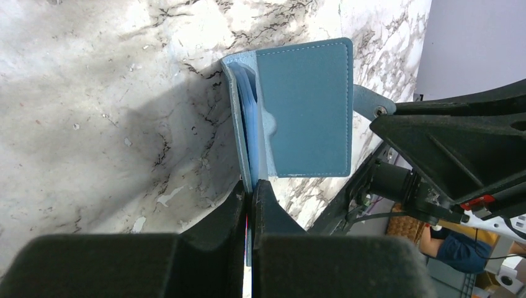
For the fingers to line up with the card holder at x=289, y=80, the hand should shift 23 mm to the right.
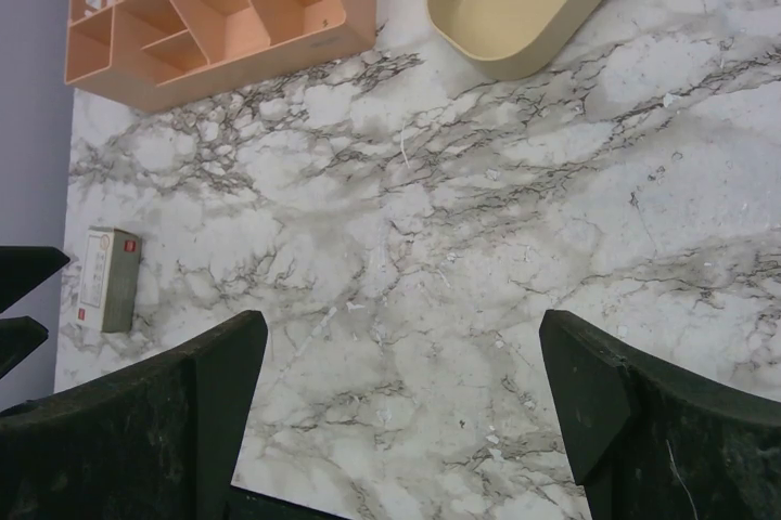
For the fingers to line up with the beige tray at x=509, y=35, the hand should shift 71 mm to the right.
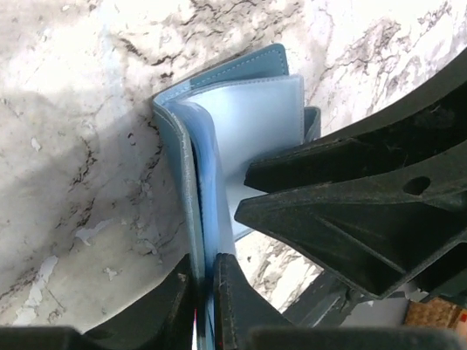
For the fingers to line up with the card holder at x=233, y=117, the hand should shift 12 mm to the right.
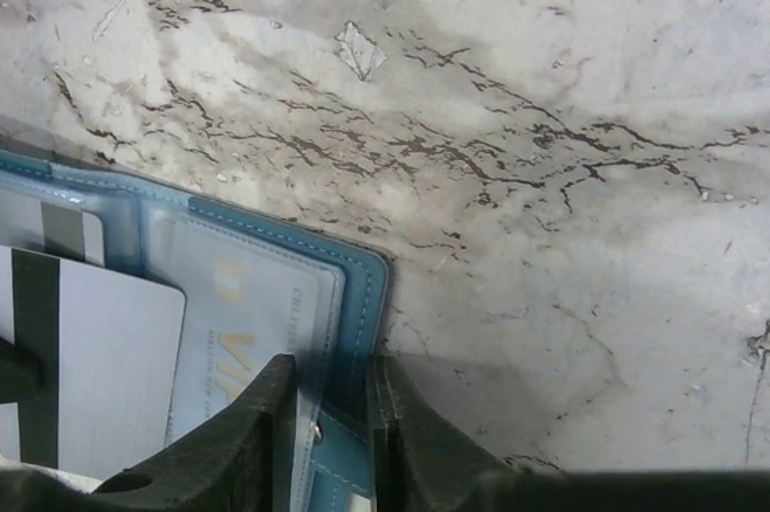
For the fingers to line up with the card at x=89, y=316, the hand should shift 72 mm to the left.
